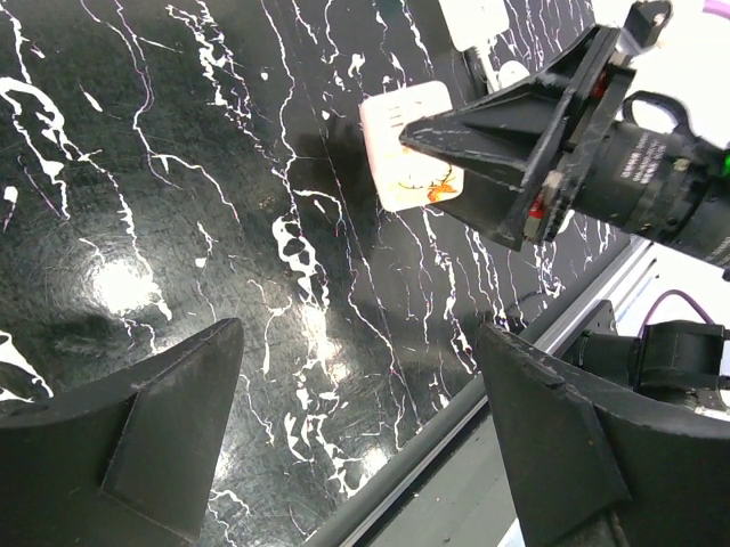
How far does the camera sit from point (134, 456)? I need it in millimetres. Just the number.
81
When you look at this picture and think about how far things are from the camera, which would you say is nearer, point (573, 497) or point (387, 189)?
point (573, 497)
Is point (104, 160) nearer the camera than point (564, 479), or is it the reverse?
point (564, 479)
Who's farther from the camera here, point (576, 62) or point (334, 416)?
point (334, 416)
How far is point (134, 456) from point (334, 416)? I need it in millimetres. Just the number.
239
